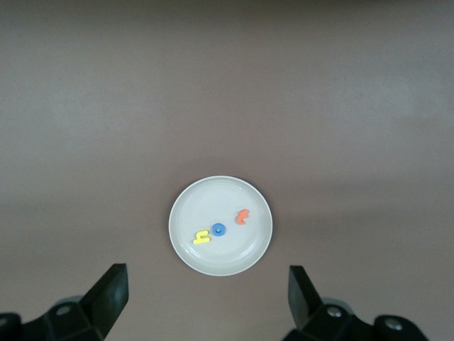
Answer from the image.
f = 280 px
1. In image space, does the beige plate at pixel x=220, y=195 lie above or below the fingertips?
Above.
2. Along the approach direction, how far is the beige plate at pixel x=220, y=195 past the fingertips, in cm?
Roughly 37.0 cm.
